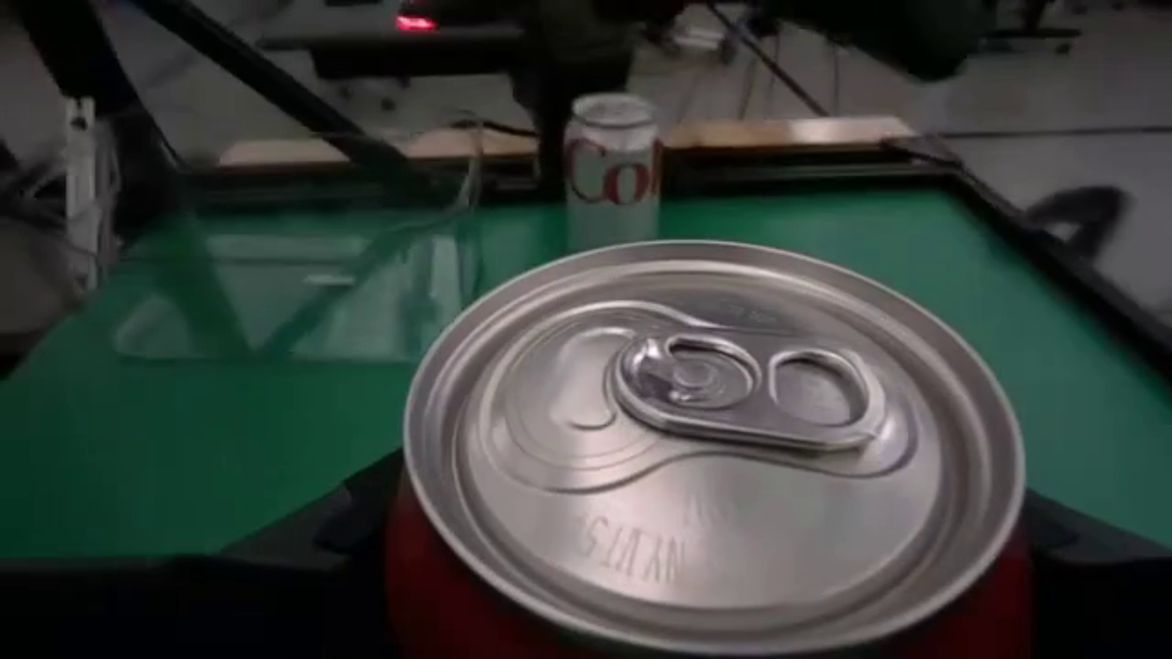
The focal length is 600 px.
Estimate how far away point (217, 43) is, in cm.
45.1
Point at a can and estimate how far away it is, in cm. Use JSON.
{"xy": [612, 130], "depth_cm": 37.5}
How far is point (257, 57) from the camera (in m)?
0.466
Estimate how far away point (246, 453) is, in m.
0.329
